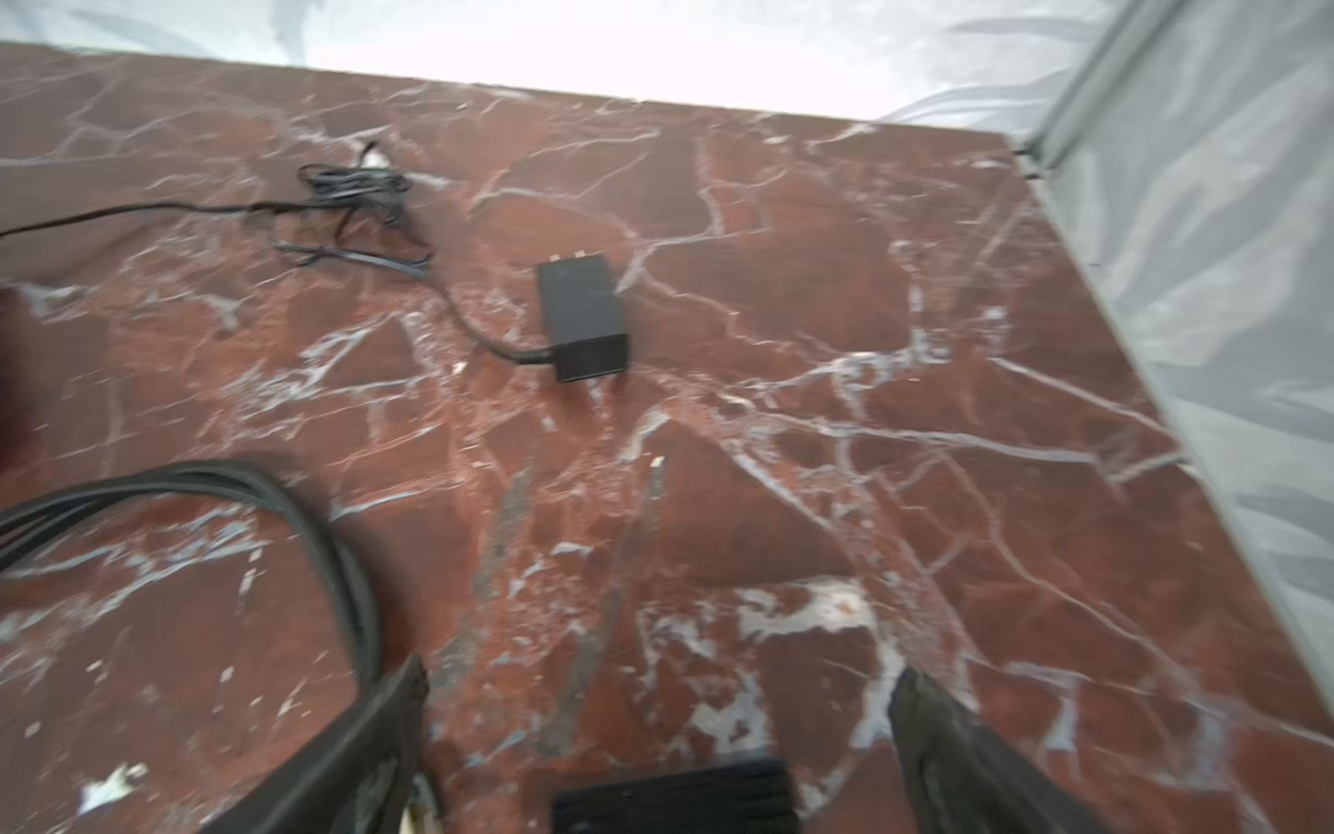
1. To give the black power adapter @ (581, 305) more sideways clearance from the black power lead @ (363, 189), which way should the black power adapter be slid in the image, right or left?
Right.
2. If this photo were printed as a transparency, would the black power lead appear on the right or left when viewed face-down?
Right.
